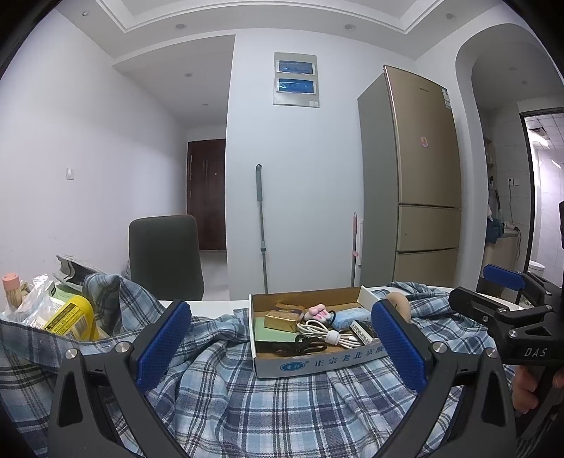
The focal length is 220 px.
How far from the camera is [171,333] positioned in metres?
0.087

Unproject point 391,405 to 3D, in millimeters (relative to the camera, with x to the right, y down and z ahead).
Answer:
(129, 196, 172)

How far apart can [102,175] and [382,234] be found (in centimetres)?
236.5

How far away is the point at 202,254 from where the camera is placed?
13.025 feet

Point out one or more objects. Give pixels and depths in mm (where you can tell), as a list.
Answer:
- pink-capped jar [12, 287]
- pink soft toy [317, 313]: 370 mm
- shallow cardboard box [317, 365]: 245 mm
- yellow bottle [72, 317]
- blue plaid shirt [268, 398]: 206 mm

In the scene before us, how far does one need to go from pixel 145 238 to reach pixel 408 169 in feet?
4.381

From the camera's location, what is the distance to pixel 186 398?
17.9 centimetres

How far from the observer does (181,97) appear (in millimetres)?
2327

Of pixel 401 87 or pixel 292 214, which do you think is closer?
pixel 401 87

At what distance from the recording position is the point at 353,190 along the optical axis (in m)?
1.453

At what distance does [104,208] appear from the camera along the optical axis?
154.6cm

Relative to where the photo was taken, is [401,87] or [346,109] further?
[346,109]

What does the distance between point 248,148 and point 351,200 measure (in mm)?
800

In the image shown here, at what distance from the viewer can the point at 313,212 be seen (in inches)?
57.33

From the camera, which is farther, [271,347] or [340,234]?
[340,234]

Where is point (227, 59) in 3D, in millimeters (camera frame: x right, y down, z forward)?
(-551, -1817, 1589)

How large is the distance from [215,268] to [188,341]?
3.085 m

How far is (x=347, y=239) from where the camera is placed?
1506 millimetres
